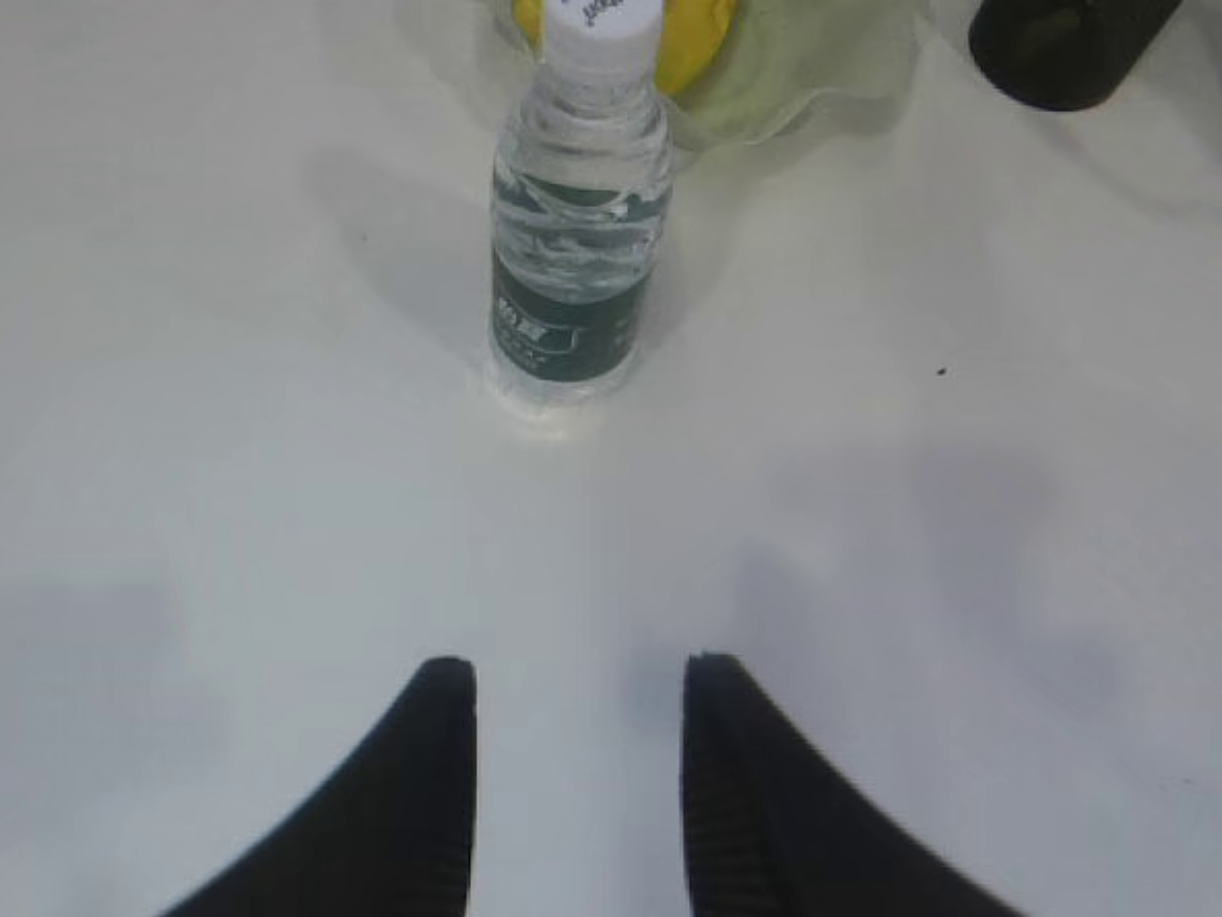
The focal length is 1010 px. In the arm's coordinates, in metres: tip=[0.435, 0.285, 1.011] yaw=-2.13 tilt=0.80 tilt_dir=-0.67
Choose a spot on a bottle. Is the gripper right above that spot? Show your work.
Bottle: pixel (583, 166)
Where the gripper would land: (489, 854)
Offset right in the picture ~ 0.013 m
Offset up in the picture ~ 0.178 m
Picture right, in the arm's axes = (cos(yaw), sin(yaw)) = (cos(-2.13), sin(-2.13)) = (-0.531, -0.848)
Picture up, in the arm's axes = (-sin(yaw), cos(yaw)) = (0.848, -0.531)
Move = offset right * picture right + offset up * picture up = 0.013 * (-0.531, -0.848) + 0.178 * (0.848, -0.531) = (0.144, -0.106) m
Target = tip + move = (0.435, 0.285) + (0.144, -0.106) = (0.579, 0.179) m
Length of the move = sqrt(0.144**2 + (-0.106)**2) = 0.179 m
Lined up (within 0.02 m)? 0.179 >= 0.02, so no
